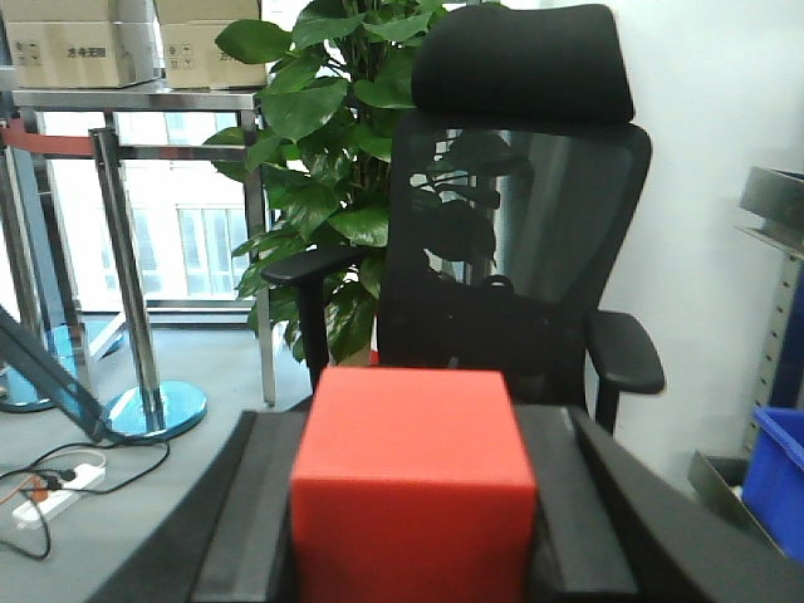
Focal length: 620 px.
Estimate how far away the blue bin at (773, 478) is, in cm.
98.0
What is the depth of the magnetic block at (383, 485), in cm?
7.4
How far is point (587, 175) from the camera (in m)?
1.086
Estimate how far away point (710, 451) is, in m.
1.297
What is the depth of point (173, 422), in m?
1.797
